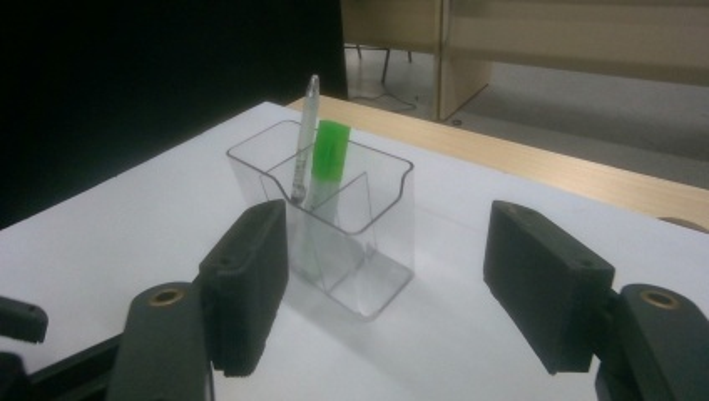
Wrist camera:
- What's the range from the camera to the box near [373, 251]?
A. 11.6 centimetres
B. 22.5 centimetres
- B
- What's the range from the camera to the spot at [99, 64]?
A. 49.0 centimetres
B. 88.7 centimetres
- B
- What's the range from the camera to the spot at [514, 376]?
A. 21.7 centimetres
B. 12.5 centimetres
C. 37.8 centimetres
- A
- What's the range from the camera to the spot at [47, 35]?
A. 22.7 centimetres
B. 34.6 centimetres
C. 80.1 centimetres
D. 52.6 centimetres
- C
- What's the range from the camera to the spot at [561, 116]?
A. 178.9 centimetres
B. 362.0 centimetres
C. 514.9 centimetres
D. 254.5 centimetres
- A
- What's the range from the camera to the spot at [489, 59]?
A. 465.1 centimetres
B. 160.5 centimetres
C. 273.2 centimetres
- B
